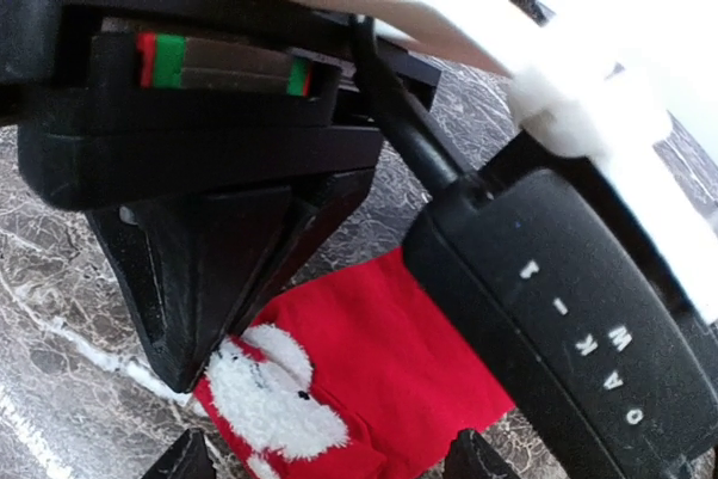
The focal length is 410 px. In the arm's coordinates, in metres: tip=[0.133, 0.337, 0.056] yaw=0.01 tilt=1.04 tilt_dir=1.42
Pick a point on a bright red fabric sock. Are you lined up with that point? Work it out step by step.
Bright red fabric sock: pixel (348, 391)
Going straight down, the gripper lands at: (320, 435)
Offset right in the image: about 0.018 m
Offset up in the image: about 0.017 m
Image right, in the arm's axes = (cos(yaw), sin(yaw)) = (cos(0.01), sin(0.01)) = (1.000, 0.010)
Image up, in the arm's axes = (-sin(yaw), cos(yaw)) = (-0.010, 1.000)
Move = offset right * image right + offset up * image up = 0.018 * (1.000, 0.010) + 0.017 * (-0.010, 1.000) = (0.018, 0.017) m
Goal = tip + move = (0.133, 0.337) + (0.018, 0.017) = (0.151, 0.354) m
Length of the move = sqrt(0.018^2 + 0.017^2) = 0.025 m
Lined up (within 0.02 m)? 0.025 >= 0.02, so no
